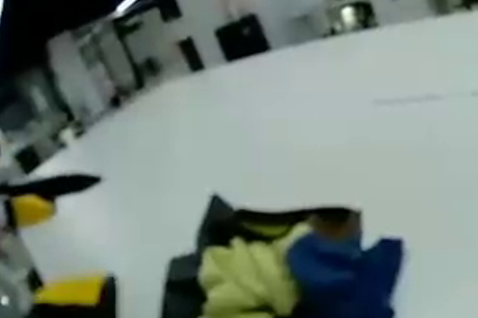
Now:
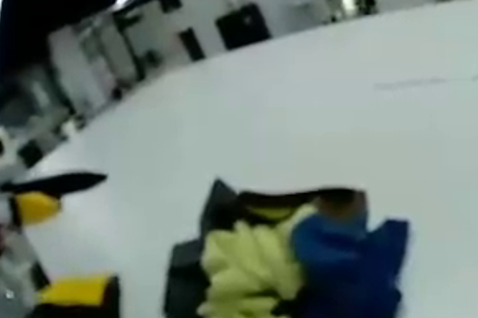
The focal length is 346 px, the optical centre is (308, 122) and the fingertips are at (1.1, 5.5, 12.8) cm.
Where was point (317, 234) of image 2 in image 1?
[312, 253]
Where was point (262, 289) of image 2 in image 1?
[258, 304]
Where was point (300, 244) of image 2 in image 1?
[296, 262]
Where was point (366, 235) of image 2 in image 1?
[361, 253]
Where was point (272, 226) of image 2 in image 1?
[268, 243]
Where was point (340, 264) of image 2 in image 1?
[335, 283]
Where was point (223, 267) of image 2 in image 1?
[219, 283]
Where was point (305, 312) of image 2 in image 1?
out of view
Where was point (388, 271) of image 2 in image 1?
[382, 289]
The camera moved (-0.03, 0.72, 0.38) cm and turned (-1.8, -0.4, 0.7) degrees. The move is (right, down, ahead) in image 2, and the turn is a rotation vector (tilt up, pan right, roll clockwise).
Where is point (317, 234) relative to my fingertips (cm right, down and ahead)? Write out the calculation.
Same point in image 1: (312, 253)
Lens distortion: small
Without the rotation = (312, 253) rotated by (1.8, 0.4, -0.7) degrees = (316, 241)
Disparity in y = 241 - 234 = 7 px, too small to triangulate
Estimated depth ≈ 24.2 cm
Right of the camera ≈ 0.6 cm
Down from the camera ≈ 8.2 cm
Offset = (right, down, depth) - fingertips = (0.6, 8.2, 24.2) - (1.1, 5.5, 12.8) = (-0.5, 2.7, 11.4) cm
If I closed now, would that point be between the fingertips? no
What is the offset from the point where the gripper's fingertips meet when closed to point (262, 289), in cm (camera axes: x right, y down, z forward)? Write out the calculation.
Same point in image 1: (258, 304)
Lens distortion: too large to triangulate
Estimated depth ≈ 24.9 cm
Right of the camera ≈ -3.6 cm
Down from the camera ≈ 13.2 cm
Offset = (right, down, depth) - fingertips = (-3.6, 13.2, 24.9) - (1.1, 5.5, 12.8) = (-4.7, 7.7, 12.1) cm
If I closed now, would that point be between the fingertips? no
